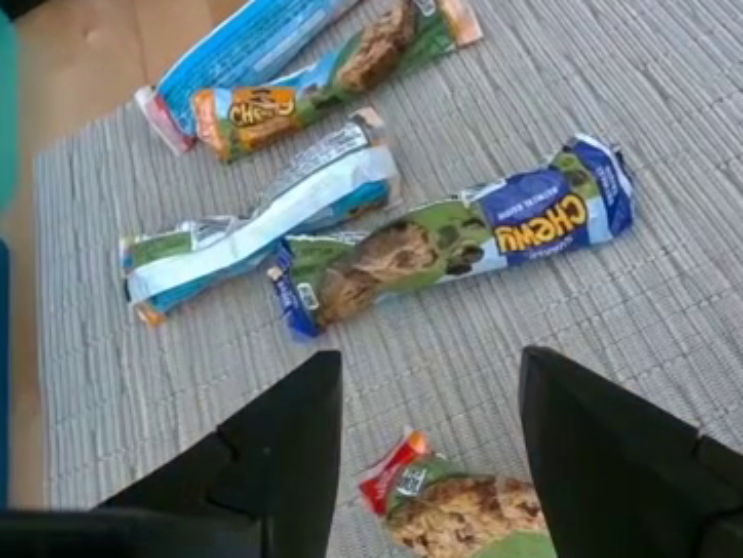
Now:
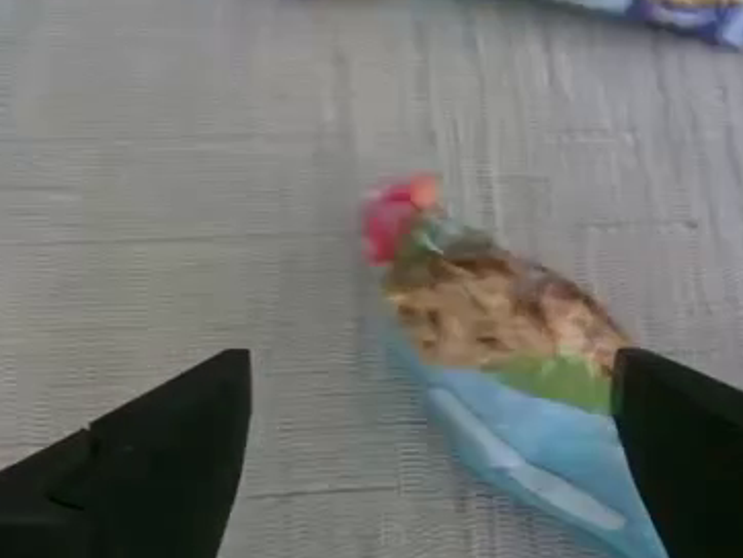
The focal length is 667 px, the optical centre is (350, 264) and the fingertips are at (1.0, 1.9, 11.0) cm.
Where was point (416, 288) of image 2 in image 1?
[403, 525]
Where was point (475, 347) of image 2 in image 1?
[459, 547]
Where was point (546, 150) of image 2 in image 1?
[499, 374]
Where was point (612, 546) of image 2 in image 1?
out of view
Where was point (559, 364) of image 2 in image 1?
[520, 538]
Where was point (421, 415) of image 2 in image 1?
out of view
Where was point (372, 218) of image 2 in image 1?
[368, 487]
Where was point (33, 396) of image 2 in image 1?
out of view
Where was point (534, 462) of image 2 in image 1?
out of view
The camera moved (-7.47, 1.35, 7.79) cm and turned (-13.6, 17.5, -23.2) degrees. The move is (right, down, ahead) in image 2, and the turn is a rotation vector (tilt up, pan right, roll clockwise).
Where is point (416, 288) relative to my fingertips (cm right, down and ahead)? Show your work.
In image 1: (403, 525)
Lens distortion: small
Corrected for the turn = (403, 525) rotated by (13.6, -17.5, 23.2) degrees = (129, 324)
Shift in x = 129 - 416 = -287 px
Pixels from centre = 129 - 350 = -221 px
Depth = (focal length · move right - pixels from centre · move ahead) / shift = (667 · (-7.47) - (-221) · 7.79) / (-287) = (-4982.49 - (-1721.59)) / (-287) = -3260.9 / (-287) = 11.4 cm
Right of the camera = (x - centre x) · depth / focal length = (416 - 350) · 11.4 / 667 = 1.1 cm
Down from the camera = (y - centre y) · depth / focal length = (288 - 264) · 11.4 / 667 = 0.4 cm
From the fingertips = (right, down, depth) - fingertips = (1.1, 0.4, 11.4) - (1.0, 1.9, 11.0) = (0.1, -1.5, 0.4) cm
Between the fingers? maybe
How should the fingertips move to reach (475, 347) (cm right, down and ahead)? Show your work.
In image 1: (459, 547)
Lens distortion: small
Corrected for the turn = (459, 547) rotated by (13.6, -17.5, 23.2) degrees = (174, 359)
Shift in x = 174 - 475 = -301 px
Pixels from centre = 174 - 350 = -176 px
Depth = (focal length · move right - pixels from centre · move ahead) / shift = (667 · (-7.47) - (-176) · 7.79) / (-301) = (-4982.49 - (-1371.04)) / (-301) = -3611.45 / (-301) = 12.0 cm
Right of the camera = (x - centre x) · depth / focal length = (475 - 350) · 12.0 / 667 = 2.2 cm
Down from the camera = (y - centre y) · depth / focal length = (347 - 264) · 12.0 / 667 = 1.5 cm
From the fingertips = (right, down, depth) - fingertips = (2.2, 1.5, 12.0) - (1.0, 1.9, 11.0) = (1.2, -0.4, 1.0) cm
Between the fingers? maybe
